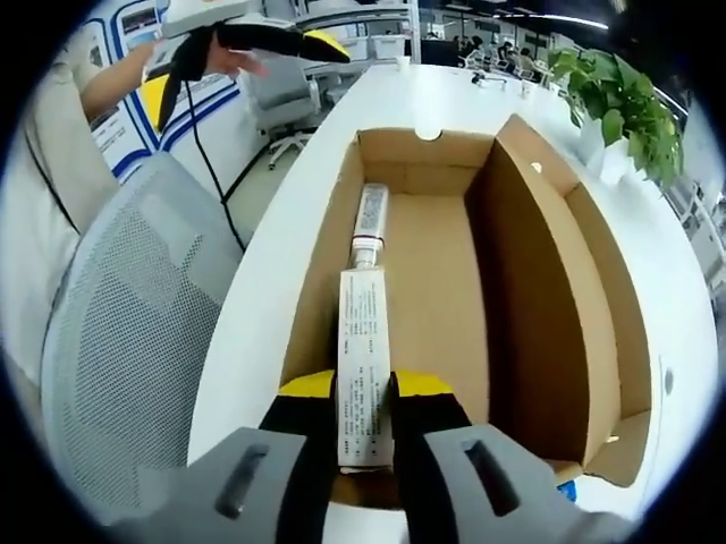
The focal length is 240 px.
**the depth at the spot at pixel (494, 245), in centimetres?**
Approximately 21.0 cm.

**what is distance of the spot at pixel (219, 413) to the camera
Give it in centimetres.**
Approximately 15.8 cm.

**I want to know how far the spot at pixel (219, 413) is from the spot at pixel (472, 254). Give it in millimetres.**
288 mm or so.

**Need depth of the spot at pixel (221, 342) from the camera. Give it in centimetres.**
I'd estimate 19.8 cm.

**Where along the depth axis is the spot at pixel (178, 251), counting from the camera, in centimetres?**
I'd estimate 19.9 cm.

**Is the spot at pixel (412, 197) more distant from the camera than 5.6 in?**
Yes

